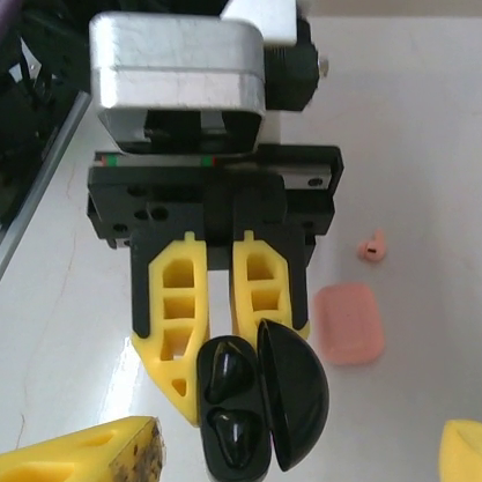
Judging by the image, which way, down or up, should the pink earbud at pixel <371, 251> go to reach the pink case at pixel <350, 338>?
=> Down.
To line up sideways with the pink earbud, should the gripper move to the left or to the right?
=> Right.
With the gripper fixed, is moving the pink case at pixel <350, 338> to the right what it would take to align them? True or false?
=> False.
With a forward move of 200 mm, do the fingertips end up beyond where they'd be level with the pink earbud? True or false?
=> False.
